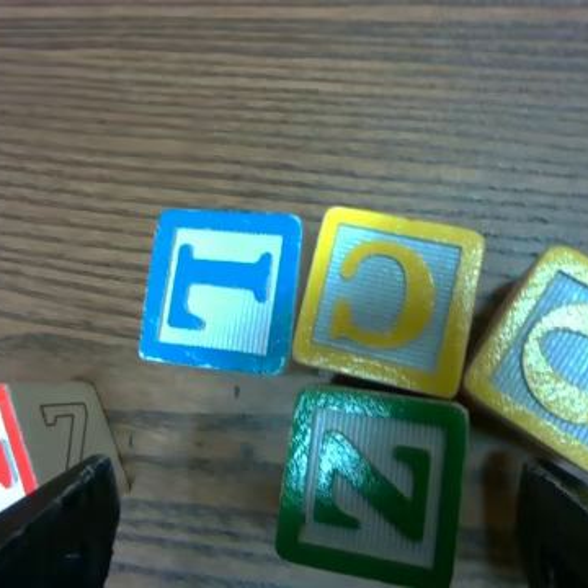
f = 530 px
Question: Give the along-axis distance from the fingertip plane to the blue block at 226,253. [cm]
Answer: 2.3

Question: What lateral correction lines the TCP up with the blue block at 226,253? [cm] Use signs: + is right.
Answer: -1.7

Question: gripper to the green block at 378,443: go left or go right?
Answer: right

